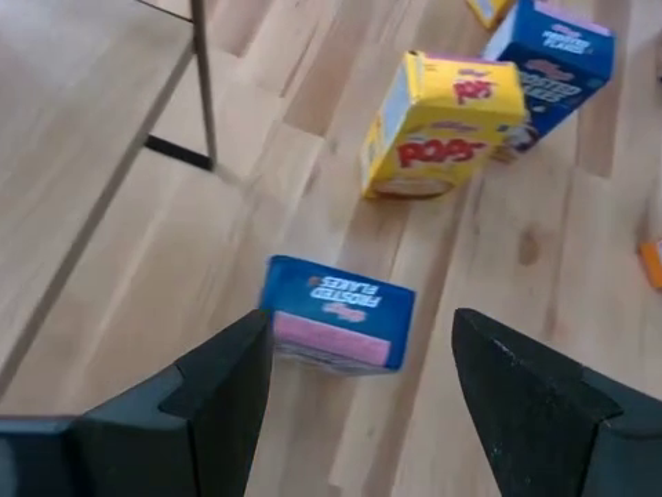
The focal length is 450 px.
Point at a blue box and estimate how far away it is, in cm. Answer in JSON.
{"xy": [342, 312], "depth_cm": 20.7}
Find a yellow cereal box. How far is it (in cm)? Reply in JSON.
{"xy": [453, 108], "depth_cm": 26.1}
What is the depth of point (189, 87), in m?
0.370
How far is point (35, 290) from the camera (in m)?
0.167
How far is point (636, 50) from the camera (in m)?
0.481
